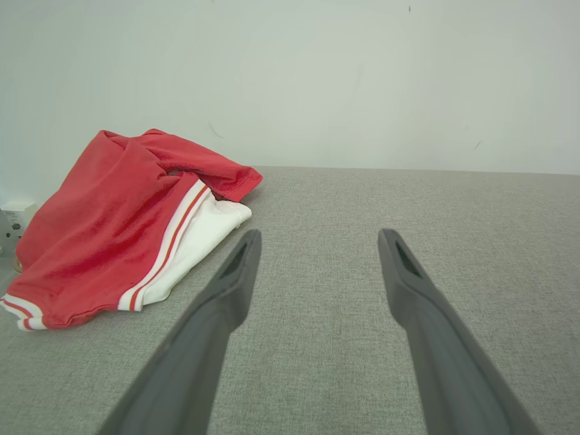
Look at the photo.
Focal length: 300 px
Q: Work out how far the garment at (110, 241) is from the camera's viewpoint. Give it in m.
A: The depth is 0.276 m.
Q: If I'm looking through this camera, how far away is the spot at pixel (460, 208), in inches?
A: Looks like 12.8 in.
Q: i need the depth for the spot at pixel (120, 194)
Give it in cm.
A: Maybe 27.5 cm.
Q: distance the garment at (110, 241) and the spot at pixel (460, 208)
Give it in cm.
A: Somewhere around 36.4 cm.
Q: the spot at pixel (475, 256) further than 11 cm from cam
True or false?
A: true
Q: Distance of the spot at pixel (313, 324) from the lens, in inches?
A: About 8.7 in.
